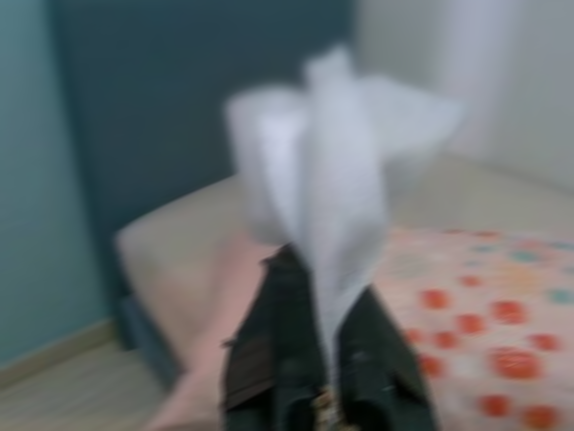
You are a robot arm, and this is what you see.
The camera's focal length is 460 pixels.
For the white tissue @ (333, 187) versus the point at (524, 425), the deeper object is the point at (524, 425).
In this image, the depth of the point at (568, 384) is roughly 48.8 cm.
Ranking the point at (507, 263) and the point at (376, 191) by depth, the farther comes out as the point at (507, 263).
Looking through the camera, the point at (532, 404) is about 48.5 cm away.
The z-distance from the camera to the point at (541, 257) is 62.1 cm.
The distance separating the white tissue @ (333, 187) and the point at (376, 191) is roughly 0.7 cm.
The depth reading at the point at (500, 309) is 54.0 cm.
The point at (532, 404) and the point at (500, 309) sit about 10.0 cm from each other.
